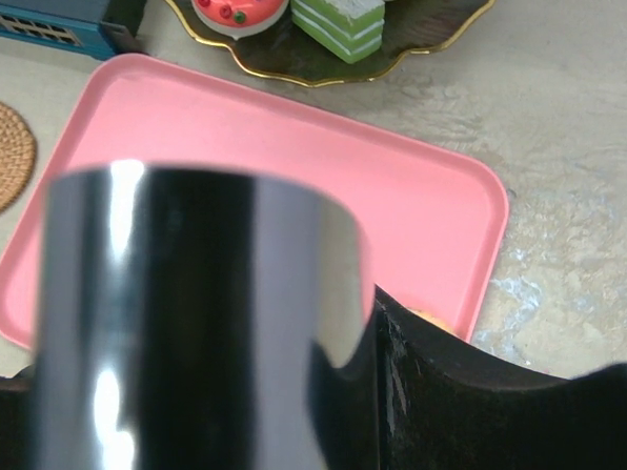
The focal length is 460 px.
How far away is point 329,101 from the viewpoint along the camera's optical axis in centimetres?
32.7

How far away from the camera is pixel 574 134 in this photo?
317mm

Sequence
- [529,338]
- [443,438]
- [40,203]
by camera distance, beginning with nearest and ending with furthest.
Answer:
1. [443,438]
2. [529,338]
3. [40,203]

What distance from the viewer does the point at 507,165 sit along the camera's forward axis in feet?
1.029

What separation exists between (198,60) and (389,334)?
0.985ft

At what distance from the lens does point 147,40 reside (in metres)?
0.339

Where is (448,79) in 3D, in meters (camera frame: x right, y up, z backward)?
(0.094, 0.109, -0.328)

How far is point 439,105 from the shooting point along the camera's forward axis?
32.4 centimetres

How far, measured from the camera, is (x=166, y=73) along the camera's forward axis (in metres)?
0.328

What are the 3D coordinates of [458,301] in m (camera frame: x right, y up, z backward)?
(0.090, -0.041, -0.293)

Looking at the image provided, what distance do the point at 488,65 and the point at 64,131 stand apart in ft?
0.998

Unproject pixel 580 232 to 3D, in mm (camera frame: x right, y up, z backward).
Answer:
(170, 1, -304)

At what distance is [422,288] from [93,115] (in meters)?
0.264

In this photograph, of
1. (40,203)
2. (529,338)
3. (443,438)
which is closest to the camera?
(443,438)

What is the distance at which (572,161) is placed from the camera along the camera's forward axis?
0.313 metres

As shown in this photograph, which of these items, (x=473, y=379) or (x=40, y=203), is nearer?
(x=473, y=379)

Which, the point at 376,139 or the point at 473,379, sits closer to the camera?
the point at 473,379

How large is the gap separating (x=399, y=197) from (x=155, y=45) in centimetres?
21.5

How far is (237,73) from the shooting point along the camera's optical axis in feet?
1.088

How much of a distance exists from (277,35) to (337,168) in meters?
0.102

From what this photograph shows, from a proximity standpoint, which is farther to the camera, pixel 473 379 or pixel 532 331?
pixel 532 331

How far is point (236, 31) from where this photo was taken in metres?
0.299

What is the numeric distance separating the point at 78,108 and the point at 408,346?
1.040 feet
